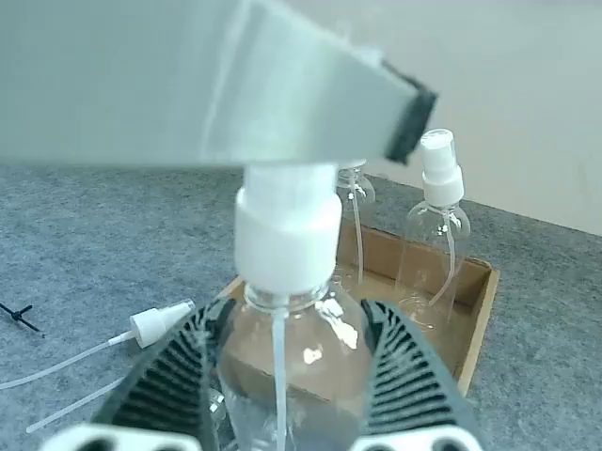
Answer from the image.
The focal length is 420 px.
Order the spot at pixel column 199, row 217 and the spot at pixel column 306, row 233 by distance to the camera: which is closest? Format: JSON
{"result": "spot at pixel column 306, row 233"}

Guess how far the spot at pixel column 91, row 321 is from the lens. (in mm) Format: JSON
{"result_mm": 303}

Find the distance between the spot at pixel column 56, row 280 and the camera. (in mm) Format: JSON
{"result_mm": 339}

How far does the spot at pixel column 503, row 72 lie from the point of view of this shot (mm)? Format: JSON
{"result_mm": 396}

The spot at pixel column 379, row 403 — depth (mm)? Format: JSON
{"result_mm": 85}

